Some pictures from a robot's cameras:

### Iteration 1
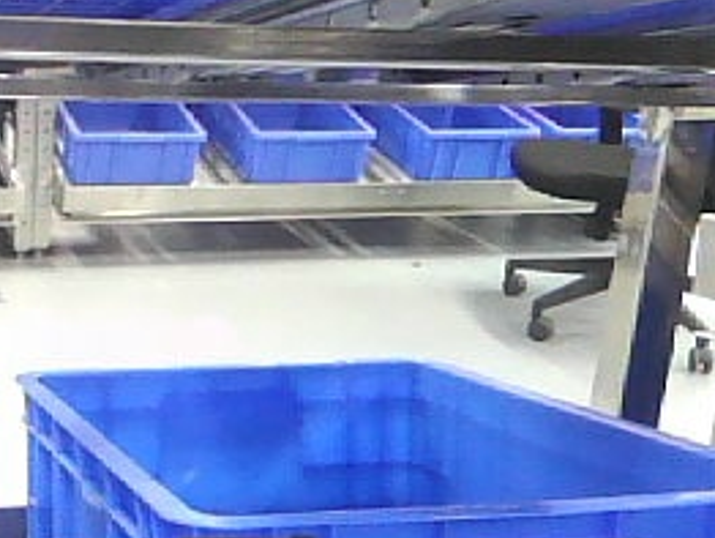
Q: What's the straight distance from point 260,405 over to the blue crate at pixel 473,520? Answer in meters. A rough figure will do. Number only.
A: 0.41

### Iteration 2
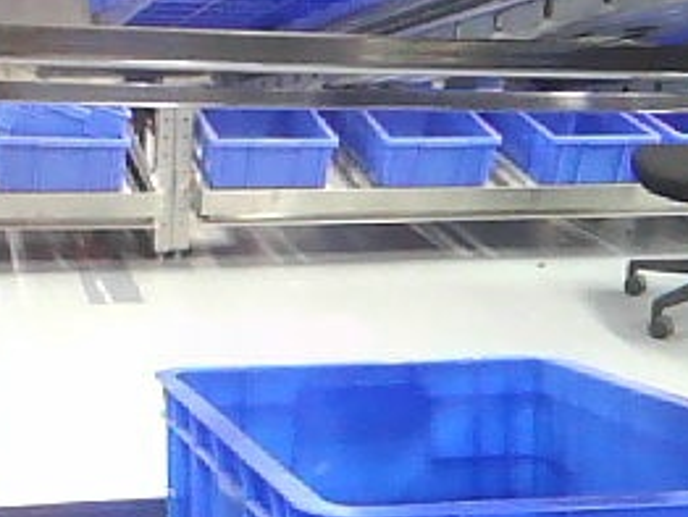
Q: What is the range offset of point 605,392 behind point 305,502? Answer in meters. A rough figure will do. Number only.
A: 0.40
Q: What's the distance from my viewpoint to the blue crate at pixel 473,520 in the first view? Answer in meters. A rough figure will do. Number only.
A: 0.61
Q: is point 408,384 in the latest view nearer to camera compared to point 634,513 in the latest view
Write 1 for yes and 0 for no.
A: 0
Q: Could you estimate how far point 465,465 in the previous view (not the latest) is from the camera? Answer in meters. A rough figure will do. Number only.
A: 1.02
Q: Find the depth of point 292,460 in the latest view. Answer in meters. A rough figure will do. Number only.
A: 0.95
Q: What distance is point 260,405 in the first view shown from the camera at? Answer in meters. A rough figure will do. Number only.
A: 1.00
